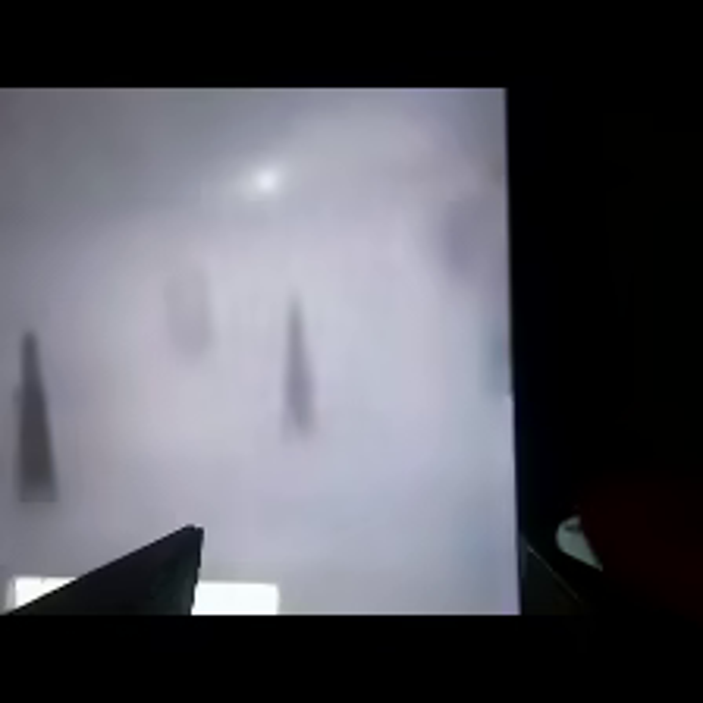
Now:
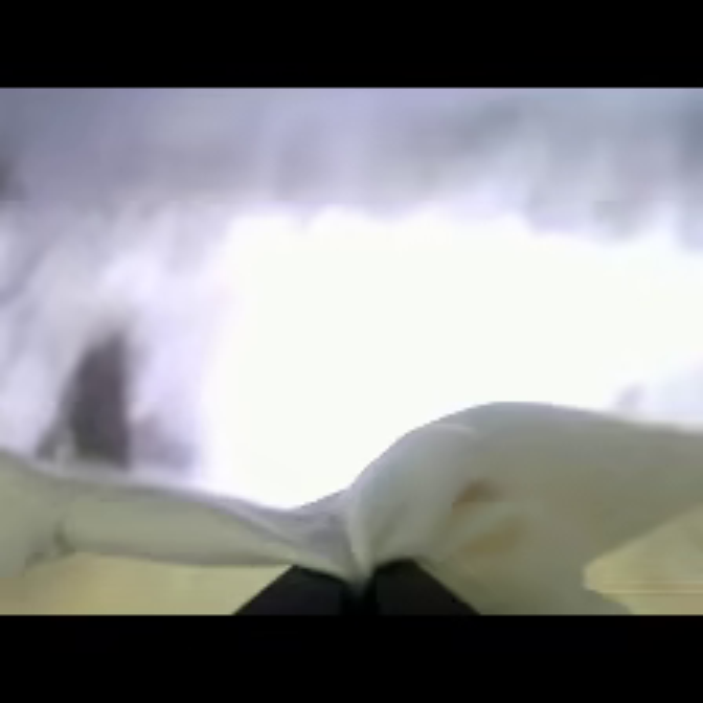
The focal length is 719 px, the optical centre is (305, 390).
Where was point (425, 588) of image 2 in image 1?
on the gripper
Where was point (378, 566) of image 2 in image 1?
on the gripper
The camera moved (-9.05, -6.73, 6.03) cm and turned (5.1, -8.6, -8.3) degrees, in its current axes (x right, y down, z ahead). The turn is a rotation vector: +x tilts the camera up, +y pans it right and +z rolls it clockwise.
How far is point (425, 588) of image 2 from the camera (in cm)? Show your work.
Match in image 1: it moves with the camera, so can't triangulate
Estimated depth ≈ 12.5 cm
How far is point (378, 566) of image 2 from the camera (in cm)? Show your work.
Match in image 1: it moves with the camera, so can't triangulate
Estimated depth ≈ 13.8 cm
